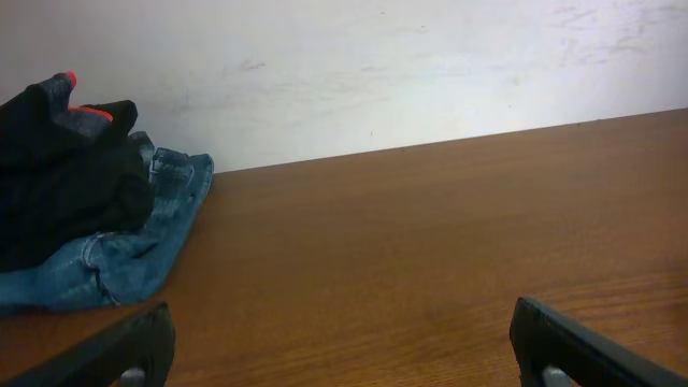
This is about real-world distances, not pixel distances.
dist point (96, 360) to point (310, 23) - 55.2 cm
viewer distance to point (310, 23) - 53.2 cm
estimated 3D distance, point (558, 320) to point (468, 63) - 60.2 cm
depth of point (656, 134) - 60.6 cm
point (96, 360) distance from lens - 6.6 cm
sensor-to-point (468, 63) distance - 59.7 cm
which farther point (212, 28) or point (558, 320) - point (212, 28)
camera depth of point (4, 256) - 33.0 cm
